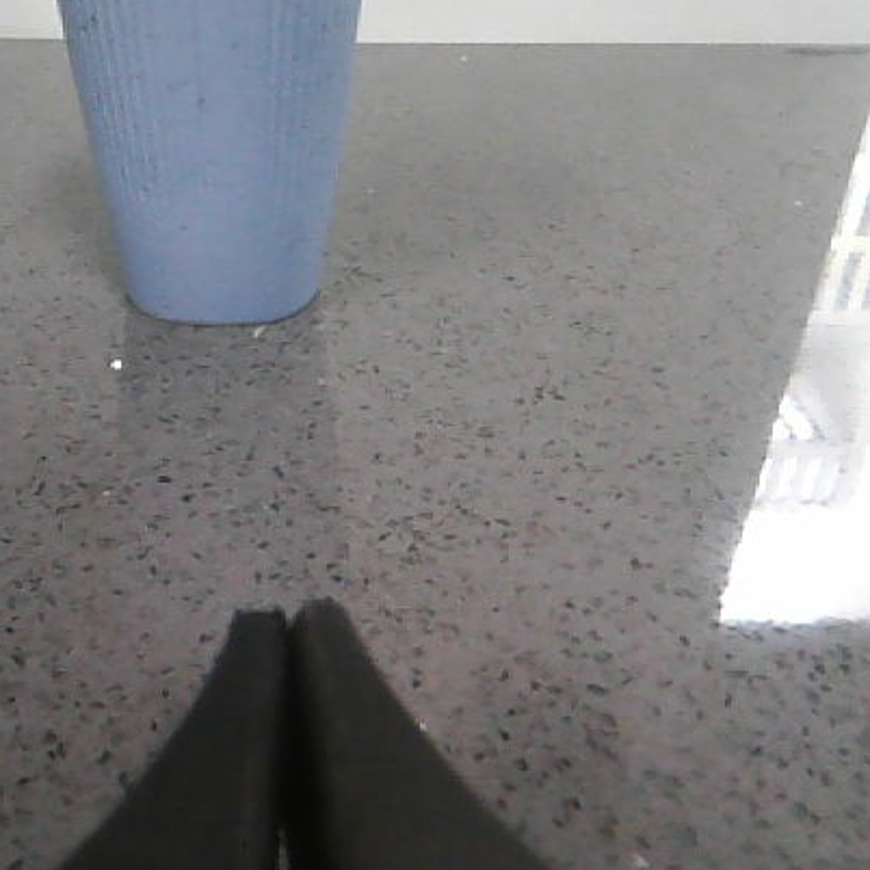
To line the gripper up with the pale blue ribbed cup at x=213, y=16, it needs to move 0.020 m left.
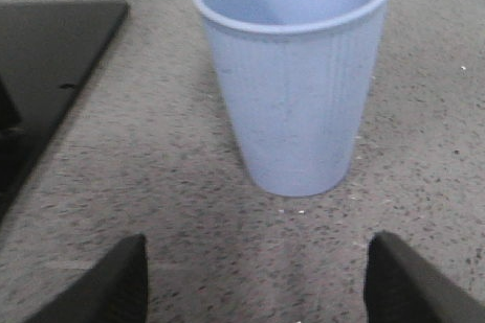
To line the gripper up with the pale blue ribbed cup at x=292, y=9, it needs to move 0.014 m right.
